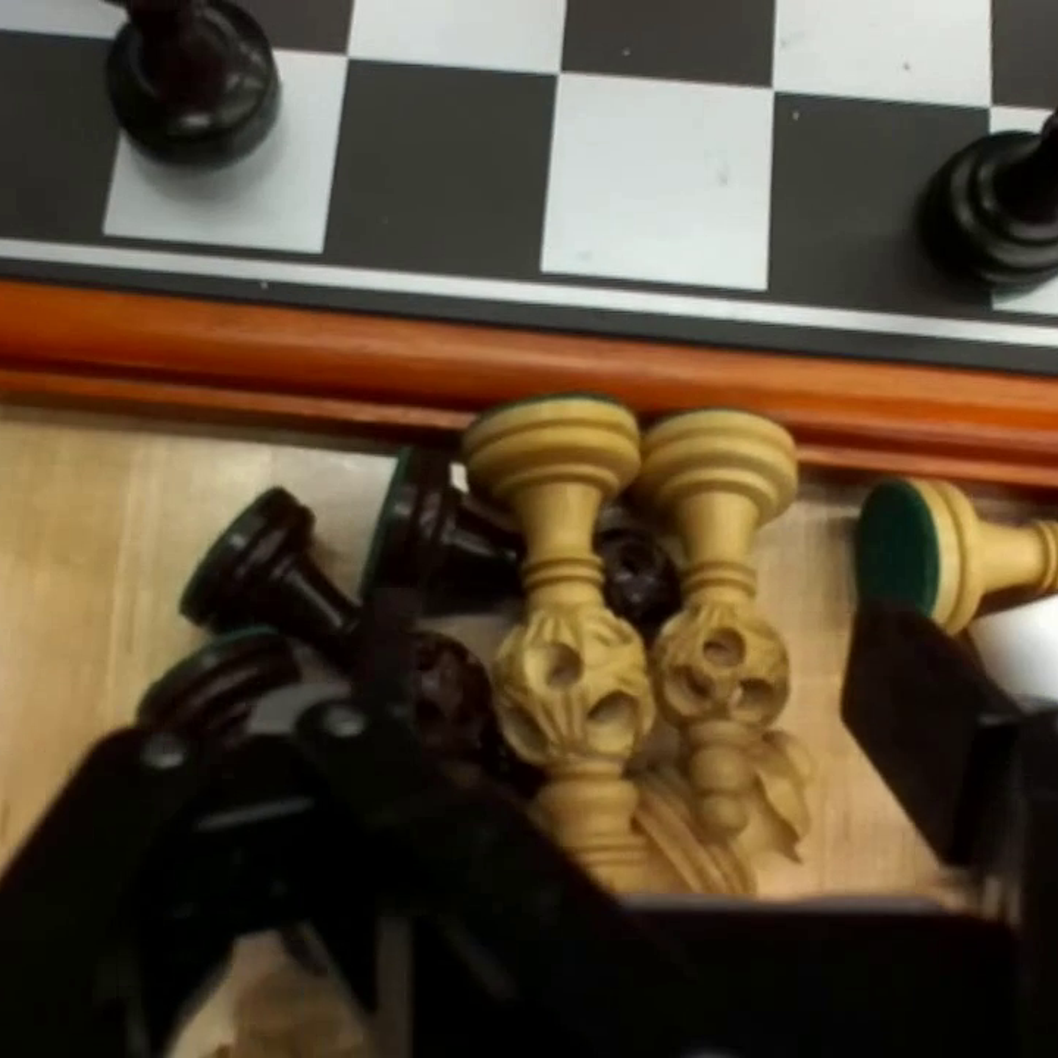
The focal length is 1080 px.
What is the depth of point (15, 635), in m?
0.197
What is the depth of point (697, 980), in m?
0.075
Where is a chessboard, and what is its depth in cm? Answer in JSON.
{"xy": [572, 193], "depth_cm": 19.3}
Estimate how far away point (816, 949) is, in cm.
8.9
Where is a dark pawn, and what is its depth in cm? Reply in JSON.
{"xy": [193, 83], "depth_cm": 18.3}
